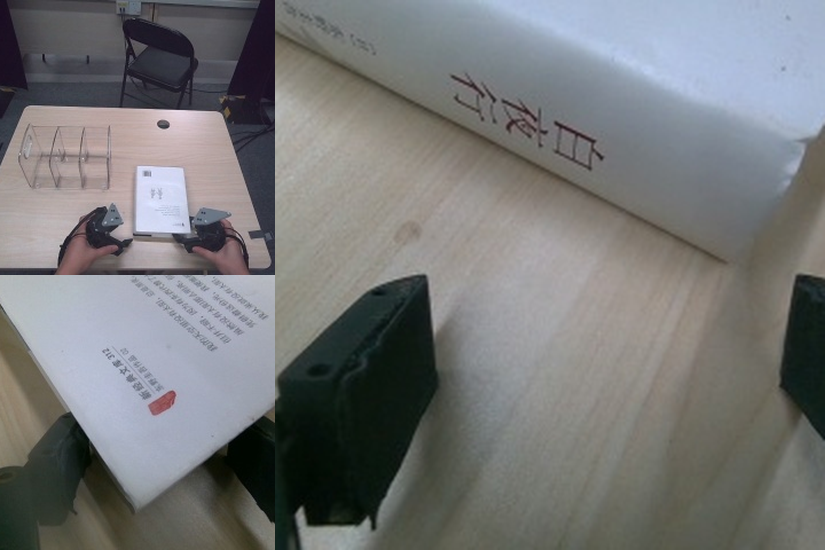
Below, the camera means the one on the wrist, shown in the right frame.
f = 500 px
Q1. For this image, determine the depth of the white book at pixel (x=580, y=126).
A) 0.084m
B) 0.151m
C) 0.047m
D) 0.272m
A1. A

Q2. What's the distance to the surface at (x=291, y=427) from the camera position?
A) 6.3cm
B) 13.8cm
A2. A

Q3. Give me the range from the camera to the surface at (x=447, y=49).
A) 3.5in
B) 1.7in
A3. A

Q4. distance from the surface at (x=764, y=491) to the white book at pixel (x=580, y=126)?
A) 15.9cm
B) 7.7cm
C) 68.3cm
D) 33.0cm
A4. B

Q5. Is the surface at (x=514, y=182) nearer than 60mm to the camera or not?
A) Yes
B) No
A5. B

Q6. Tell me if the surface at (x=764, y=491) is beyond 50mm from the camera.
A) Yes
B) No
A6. A

